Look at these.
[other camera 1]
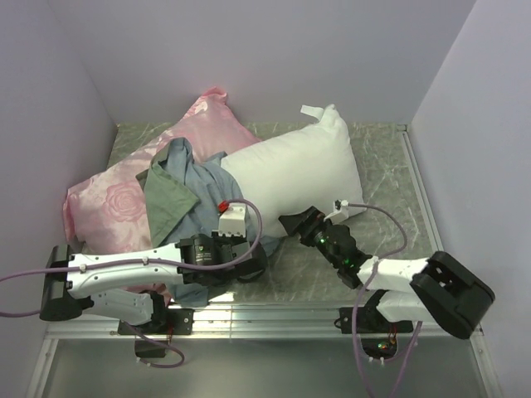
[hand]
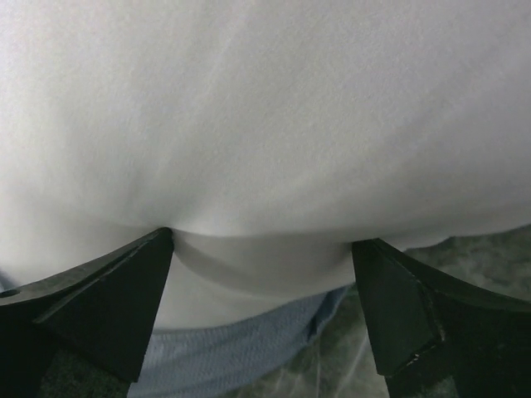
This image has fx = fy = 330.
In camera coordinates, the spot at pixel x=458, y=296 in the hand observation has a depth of 0.07 m.
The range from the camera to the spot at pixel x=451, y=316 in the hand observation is 0.07 m.
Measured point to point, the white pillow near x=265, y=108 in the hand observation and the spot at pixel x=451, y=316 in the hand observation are 0.07 m apart.
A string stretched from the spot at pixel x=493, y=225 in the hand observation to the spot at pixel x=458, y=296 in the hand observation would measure 0.07 m.
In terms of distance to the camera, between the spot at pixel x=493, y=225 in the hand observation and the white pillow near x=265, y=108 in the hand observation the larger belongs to the spot at pixel x=493, y=225 in the hand observation.
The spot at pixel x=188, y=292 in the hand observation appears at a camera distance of 0.16 m.
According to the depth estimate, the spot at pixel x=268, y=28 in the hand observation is 0.09 m from the camera.
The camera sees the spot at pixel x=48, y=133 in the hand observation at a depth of 0.12 m.
